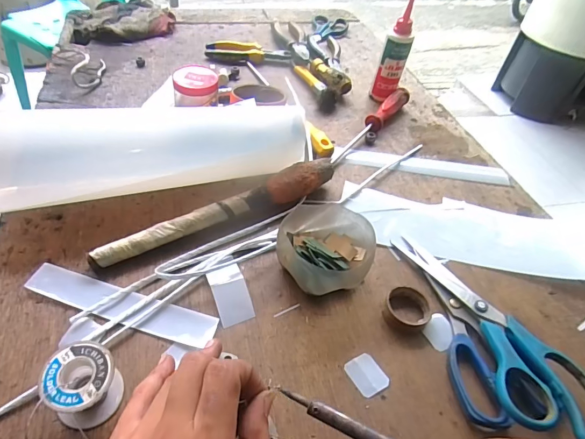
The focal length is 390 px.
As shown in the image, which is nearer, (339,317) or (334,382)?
(334,382)

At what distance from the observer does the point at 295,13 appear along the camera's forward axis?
0.912 metres

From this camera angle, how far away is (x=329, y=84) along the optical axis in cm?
65.2

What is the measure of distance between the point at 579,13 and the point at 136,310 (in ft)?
7.292

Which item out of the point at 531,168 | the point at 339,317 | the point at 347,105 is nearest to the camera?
the point at 339,317

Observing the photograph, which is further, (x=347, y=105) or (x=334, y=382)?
(x=347, y=105)

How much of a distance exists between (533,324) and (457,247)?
0.336 ft

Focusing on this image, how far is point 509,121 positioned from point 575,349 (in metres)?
1.840

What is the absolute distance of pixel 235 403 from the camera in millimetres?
210

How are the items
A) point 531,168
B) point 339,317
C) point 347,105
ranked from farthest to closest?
point 531,168 > point 347,105 > point 339,317

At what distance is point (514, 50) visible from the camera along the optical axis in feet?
7.198

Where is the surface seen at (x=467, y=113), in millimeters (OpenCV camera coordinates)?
(908, -557, 2143)

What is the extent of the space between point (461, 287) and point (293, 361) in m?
0.185

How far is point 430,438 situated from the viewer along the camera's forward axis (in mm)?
316

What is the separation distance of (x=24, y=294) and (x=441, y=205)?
1.548 ft

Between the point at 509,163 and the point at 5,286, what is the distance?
190.1 cm

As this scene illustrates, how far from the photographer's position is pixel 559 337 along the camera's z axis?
39.8 centimetres

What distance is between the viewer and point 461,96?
2.303 m

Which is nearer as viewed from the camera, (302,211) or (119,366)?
(119,366)

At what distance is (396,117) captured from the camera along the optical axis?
25.42 inches

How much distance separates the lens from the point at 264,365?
13.24 inches

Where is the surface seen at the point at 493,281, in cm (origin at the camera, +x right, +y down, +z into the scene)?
(21.0, 6.6, 43.4)

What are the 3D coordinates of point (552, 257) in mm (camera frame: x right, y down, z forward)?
(948, 139, 1534)
